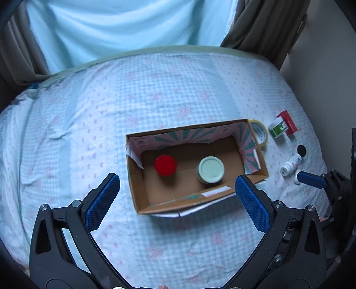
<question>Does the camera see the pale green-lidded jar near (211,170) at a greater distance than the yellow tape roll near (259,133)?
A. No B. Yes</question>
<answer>A. No</answer>
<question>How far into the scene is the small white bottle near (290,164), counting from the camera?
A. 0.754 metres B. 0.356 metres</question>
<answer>B. 0.356 metres</answer>
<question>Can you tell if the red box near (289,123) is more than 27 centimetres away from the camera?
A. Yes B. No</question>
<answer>A. Yes</answer>
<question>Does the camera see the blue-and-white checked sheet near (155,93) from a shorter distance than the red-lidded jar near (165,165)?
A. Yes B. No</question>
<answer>B. No</answer>
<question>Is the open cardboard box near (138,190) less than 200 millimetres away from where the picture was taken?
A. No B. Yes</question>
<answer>A. No</answer>
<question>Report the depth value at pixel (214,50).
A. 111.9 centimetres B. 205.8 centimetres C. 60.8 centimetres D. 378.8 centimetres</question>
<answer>C. 60.8 centimetres</answer>
